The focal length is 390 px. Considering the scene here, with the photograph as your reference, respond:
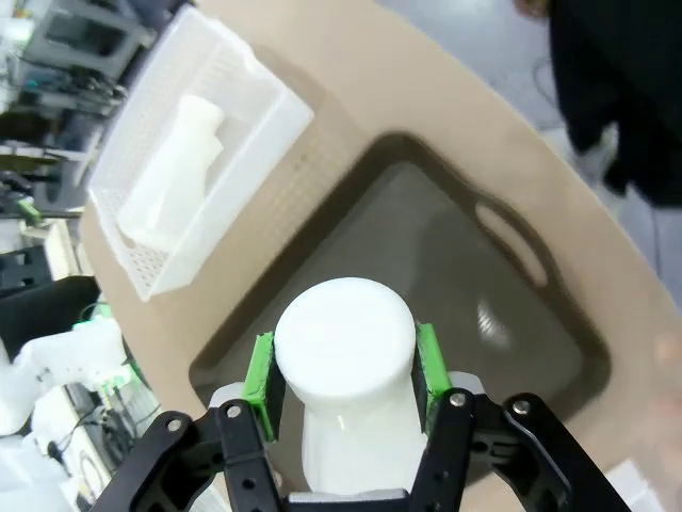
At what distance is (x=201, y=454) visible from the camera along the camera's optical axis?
9.7cm

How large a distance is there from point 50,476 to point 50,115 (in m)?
2.552

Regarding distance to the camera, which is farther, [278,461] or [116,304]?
[116,304]

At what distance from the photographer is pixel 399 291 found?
0.347m

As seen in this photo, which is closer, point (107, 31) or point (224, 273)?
point (224, 273)

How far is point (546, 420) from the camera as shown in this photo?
8.8cm

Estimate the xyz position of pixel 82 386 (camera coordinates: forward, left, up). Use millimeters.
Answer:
(808, 672, -317)

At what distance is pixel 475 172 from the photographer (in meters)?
0.311

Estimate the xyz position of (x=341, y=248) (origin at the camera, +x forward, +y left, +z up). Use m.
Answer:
(0.368, 0.000, 0.015)

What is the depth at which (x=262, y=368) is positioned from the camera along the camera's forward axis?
0.127 m

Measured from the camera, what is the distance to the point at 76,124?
2.167m

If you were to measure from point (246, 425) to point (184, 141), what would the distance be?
0.365 m

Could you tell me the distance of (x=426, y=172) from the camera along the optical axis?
1.061 ft

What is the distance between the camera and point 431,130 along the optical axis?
32.5 centimetres

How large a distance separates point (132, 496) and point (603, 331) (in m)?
0.331

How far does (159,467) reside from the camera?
0.082 m

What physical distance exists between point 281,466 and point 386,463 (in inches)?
13.27

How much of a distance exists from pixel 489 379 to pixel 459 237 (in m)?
0.127

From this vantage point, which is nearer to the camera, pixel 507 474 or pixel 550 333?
pixel 507 474

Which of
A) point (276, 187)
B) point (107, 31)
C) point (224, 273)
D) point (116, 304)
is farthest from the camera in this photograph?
point (107, 31)

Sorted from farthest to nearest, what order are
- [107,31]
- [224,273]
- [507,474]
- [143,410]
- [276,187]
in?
[107,31] > [143,410] > [224,273] > [276,187] > [507,474]

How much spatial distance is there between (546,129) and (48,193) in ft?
10.333

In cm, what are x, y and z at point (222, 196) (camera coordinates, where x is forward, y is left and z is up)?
(36.5, 11.8, 6.6)
